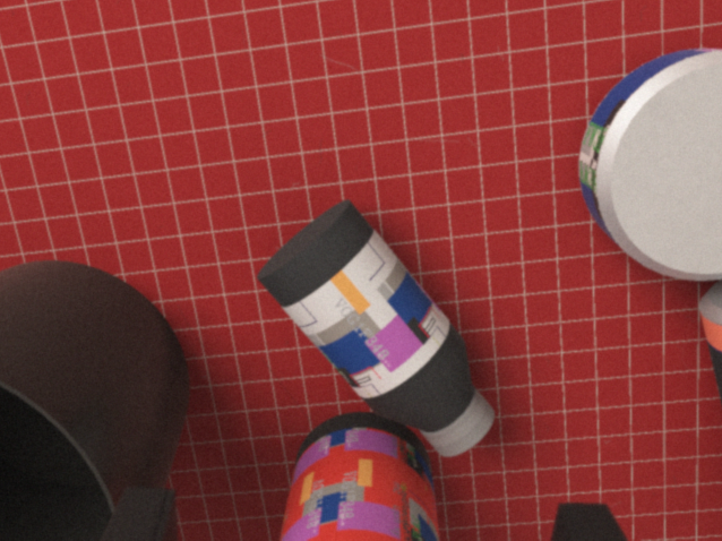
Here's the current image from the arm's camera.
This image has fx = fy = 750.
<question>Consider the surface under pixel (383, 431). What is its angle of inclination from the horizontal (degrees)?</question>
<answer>89</answer>
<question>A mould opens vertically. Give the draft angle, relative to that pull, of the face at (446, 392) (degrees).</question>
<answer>53</answer>
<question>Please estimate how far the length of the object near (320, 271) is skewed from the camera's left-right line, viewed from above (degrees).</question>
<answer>51</answer>
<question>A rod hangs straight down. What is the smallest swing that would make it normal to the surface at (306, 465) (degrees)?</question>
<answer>90</answer>
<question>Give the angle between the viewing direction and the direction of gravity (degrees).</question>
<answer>18</answer>
